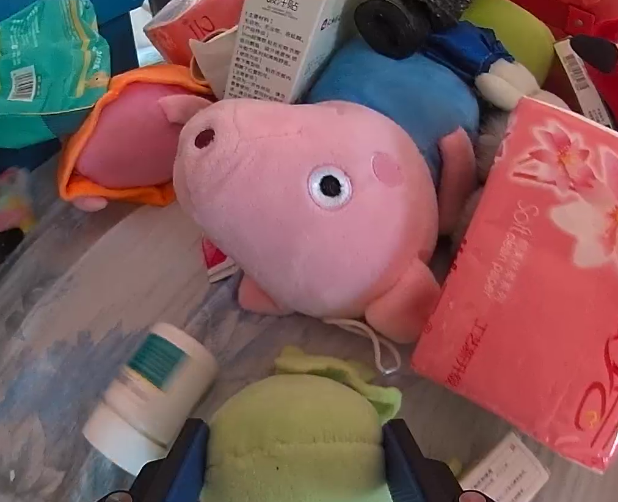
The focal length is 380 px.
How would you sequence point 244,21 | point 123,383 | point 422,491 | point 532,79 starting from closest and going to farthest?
point 422,491, point 123,383, point 244,21, point 532,79

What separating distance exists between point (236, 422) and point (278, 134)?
0.10 m

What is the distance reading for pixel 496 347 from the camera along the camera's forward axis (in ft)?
0.35

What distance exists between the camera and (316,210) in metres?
0.13

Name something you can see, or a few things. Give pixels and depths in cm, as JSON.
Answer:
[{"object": "round green plush", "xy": [297, 473], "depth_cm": 9.1}, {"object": "white bottle", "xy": [151, 394], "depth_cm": 12.2}, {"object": "green packet", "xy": [40, 71], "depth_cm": 18.4}, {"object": "red tissue pack", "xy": [566, 278], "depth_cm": 10.1}, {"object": "pink pig plush", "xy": [303, 205], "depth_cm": 12.5}, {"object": "white box", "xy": [292, 35], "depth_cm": 14.5}]

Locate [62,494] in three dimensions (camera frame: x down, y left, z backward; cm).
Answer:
(10.6, 11.6, -11.9)

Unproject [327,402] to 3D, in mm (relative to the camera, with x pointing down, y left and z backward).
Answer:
(44, -6, -105)

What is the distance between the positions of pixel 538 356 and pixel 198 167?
126 millimetres

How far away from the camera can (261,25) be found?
0.15m

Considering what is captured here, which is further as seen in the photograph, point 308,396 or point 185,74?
point 185,74

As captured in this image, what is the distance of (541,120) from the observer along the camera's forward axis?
0.11 metres

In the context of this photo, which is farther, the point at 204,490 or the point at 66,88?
the point at 66,88

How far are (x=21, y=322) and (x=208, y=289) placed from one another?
135 mm

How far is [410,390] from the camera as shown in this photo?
0.15 metres

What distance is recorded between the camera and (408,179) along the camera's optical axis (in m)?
0.14

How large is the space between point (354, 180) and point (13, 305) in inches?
9.24

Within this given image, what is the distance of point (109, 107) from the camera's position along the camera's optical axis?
0.20 meters

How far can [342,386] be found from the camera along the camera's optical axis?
0.11 meters
